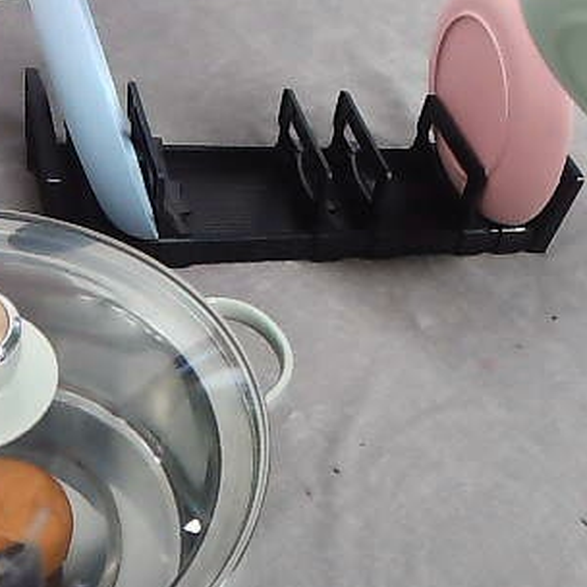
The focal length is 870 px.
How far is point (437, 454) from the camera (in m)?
0.58
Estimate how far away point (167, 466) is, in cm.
45.8
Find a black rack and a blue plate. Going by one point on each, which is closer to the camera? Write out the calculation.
Black rack: at (290, 199), depth: about 70.6 cm
Blue plate: at (80, 74), depth: about 48.7 cm
Compare the depths: 48.7 < 70.6
Closer: blue plate
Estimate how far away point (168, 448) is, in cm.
45.1
